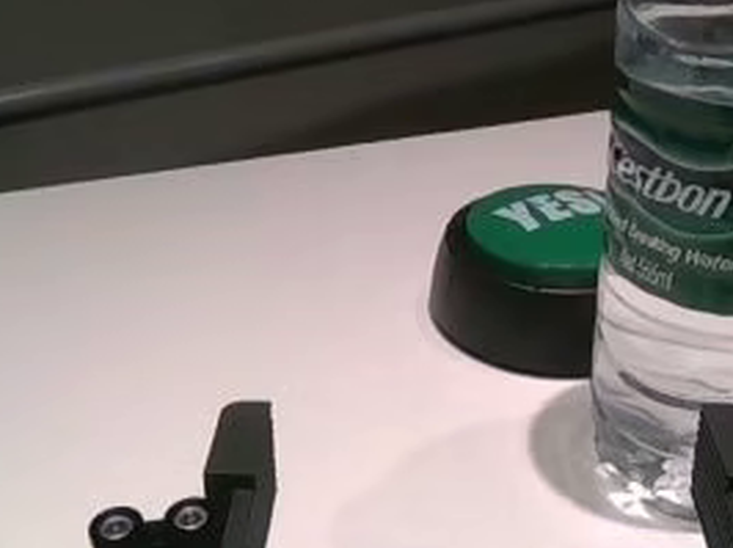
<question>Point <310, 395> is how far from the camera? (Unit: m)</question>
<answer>0.359 meters</answer>
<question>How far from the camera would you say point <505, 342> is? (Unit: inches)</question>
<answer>13.9 inches</answer>
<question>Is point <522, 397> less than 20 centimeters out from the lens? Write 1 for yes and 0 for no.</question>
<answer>0</answer>
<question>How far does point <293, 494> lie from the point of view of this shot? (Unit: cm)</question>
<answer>32.2 centimeters</answer>
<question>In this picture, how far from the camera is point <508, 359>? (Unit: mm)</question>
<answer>355 millimeters</answer>
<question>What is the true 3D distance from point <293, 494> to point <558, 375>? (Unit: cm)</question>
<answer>9.3 centimeters</answer>
